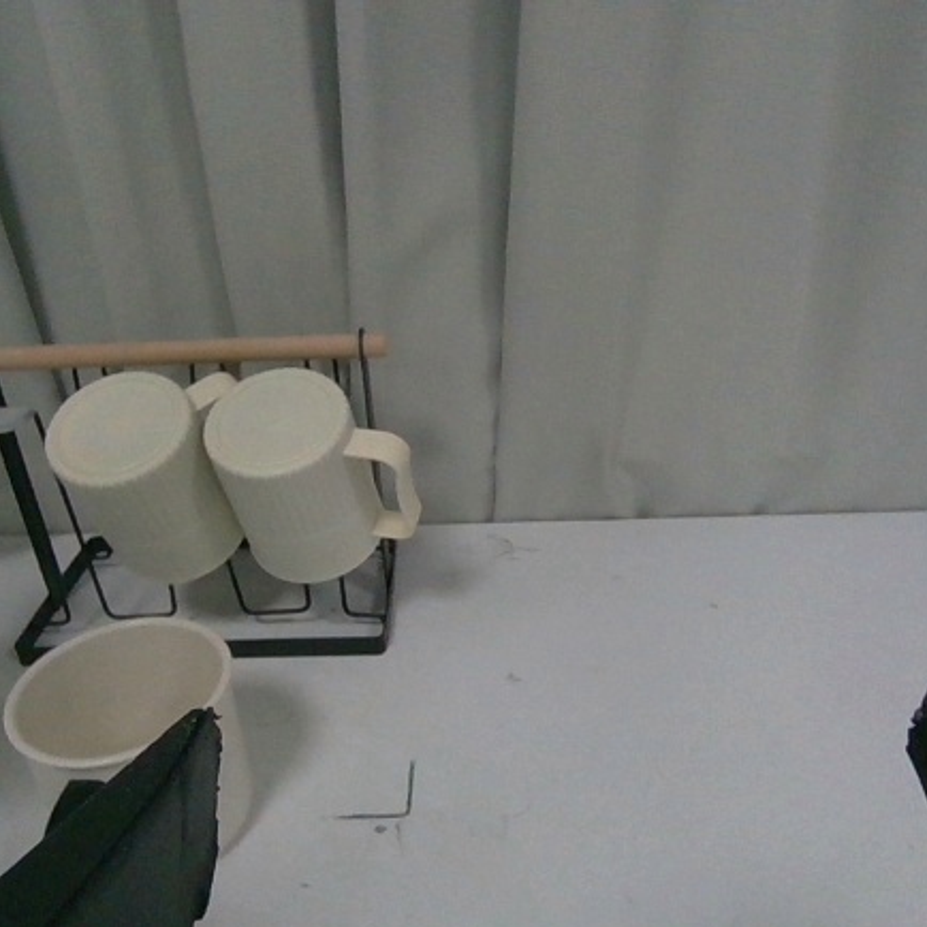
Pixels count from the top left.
How far in front of the tool tip does the cup seen at 287,449 sit along the gripper's pointing direction, ignoring sideways offset? Answer: 299 mm.
Is the small white mug seen at 122,443 right of the gripper or left of it? Answer: Left.
Does the cup seen at 287,449 sit on the left-hand side of the gripper in this picture? Write 1 for yes and 0 for no. Answer: 1
